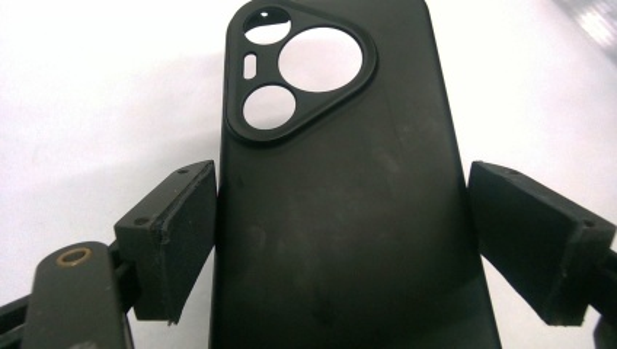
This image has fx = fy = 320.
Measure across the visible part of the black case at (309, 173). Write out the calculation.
Actual size: about 7.0 cm
Edges: (221, 173), (461, 174)
Size in the image = sqrt((461 - 221)^2 + (174 - 173)^2) = 240 px
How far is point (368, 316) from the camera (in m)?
0.08
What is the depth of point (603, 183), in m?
0.21
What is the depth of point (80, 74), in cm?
17.1
